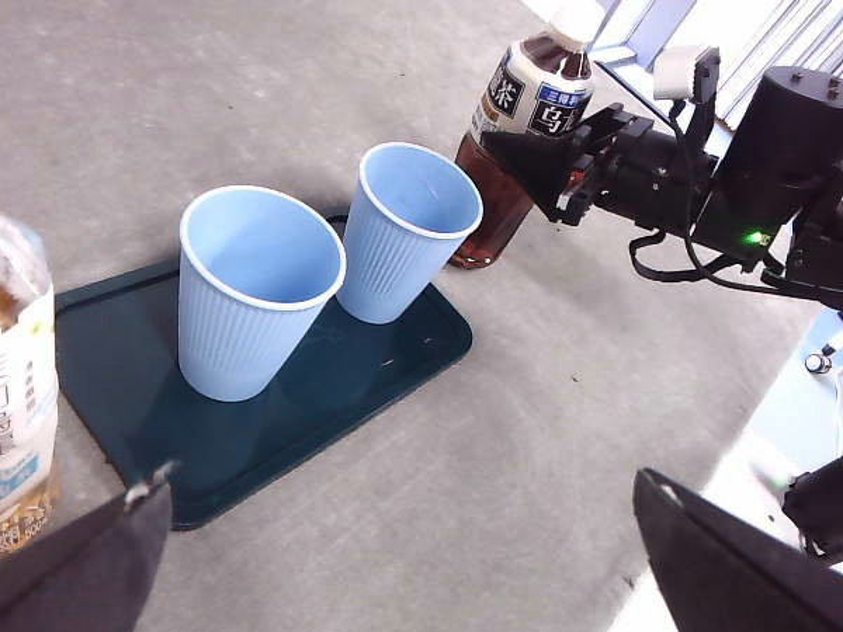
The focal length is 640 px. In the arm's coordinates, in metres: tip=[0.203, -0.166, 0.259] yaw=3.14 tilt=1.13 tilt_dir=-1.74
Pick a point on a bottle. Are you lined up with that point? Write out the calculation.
Bottle: pixel (512, 120)
Spot straight below the gripper: below the picture
Gap right in the picture ≈ 0.106 m
Gap up in the picture ≈ 0.345 m
Picture right, in the arm's axes = (cos(yaw), sin(yaw)) = (cos(3.14), sin(3.14)) = (-1.000, 0.002)
Picture up, in the arm's axes = (-sin(yaw), cos(yaw)) = (-0.002, -1.000)
Move = gap right * picture right + gap up * picture up = 0.106 * (-1.000, 0.002) + 0.345 * (-0.002, -1.000) = (-0.107, -0.345) m
Goal = tip + move = (0.203, -0.166) + (-0.107, -0.345) = (0.096, -0.511) m
Distance to move = sqrt((-0.107)^2 + (-0.345)^2) = 0.361 m
Lined up (within 0.02 m)? 0.361 >= 0.02, so no
